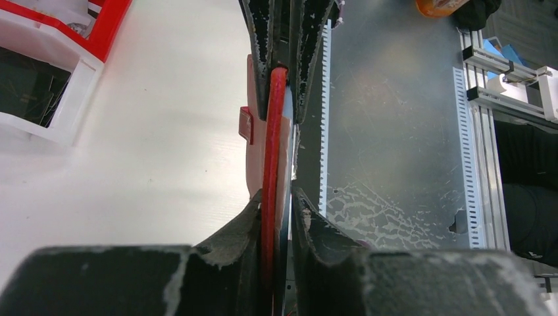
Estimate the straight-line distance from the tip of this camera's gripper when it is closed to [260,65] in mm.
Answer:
77

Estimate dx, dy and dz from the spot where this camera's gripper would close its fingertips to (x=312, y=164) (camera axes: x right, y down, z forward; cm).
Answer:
(5.2, -1.0, 33.6)

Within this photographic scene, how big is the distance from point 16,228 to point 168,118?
218 mm

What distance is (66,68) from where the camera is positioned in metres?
0.372

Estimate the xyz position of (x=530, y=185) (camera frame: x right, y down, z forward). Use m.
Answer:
(0.693, 0.074, 0.792)

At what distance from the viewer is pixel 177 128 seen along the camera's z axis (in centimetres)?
41.9

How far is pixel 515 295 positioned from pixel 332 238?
0.176 ft

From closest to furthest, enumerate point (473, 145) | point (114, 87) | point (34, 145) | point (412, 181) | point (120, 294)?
point (120, 294)
point (34, 145)
point (114, 87)
point (412, 181)
point (473, 145)

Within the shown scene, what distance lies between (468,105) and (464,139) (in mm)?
94

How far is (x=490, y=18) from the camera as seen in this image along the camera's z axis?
2.383m

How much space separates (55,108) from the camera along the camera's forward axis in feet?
1.184

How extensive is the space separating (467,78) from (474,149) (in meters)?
0.184

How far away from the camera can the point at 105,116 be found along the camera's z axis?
1.272ft

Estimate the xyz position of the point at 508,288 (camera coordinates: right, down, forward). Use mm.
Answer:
(25, 15, 32)

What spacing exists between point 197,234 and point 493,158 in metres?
0.676

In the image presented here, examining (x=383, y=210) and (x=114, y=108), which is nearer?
(x=114, y=108)

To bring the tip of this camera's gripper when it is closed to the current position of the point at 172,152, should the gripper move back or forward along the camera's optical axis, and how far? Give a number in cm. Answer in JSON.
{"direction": "forward", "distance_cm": 26.0}

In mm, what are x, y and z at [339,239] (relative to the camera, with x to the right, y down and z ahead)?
(16, 24, 83)

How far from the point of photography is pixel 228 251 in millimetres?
72

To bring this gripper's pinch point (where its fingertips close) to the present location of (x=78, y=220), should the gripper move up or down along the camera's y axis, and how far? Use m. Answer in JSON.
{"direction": "down", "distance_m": 0.058}

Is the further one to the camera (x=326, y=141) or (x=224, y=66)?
(x=326, y=141)

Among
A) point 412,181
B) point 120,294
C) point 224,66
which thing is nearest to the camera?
point 120,294

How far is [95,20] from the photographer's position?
40.1 centimetres

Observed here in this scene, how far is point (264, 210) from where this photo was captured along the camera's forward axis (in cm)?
9.3

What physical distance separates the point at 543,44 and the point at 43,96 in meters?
3.649

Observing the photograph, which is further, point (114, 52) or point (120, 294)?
point (114, 52)

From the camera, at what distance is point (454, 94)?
663mm
